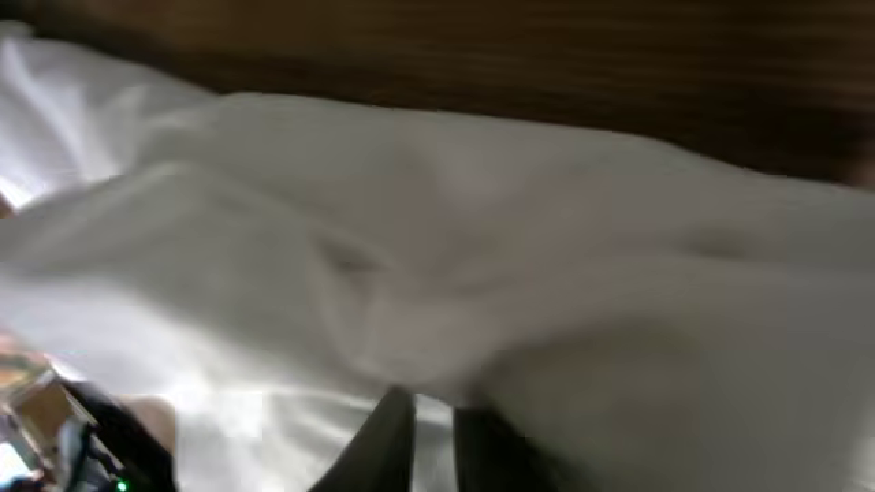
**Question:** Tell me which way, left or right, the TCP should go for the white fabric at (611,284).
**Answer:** The white fabric at (611,284)? right.

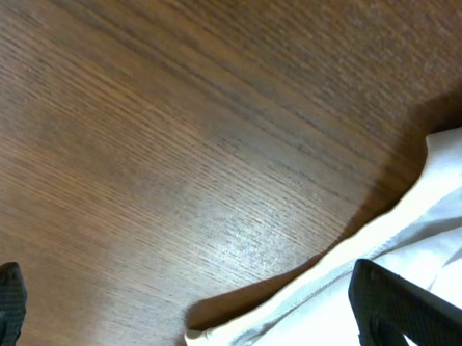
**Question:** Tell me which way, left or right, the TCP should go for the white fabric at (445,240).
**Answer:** The white fabric at (445,240)? right.

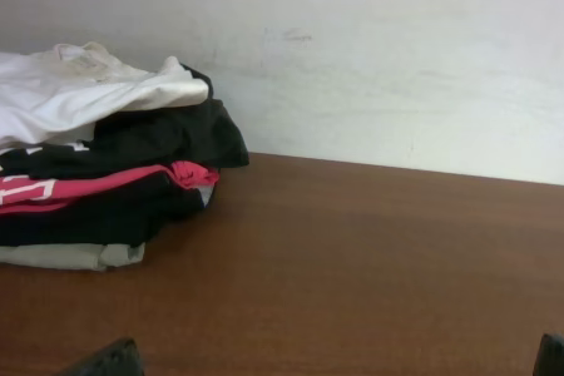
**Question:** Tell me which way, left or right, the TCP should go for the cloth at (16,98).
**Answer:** The cloth at (16,98)? left.

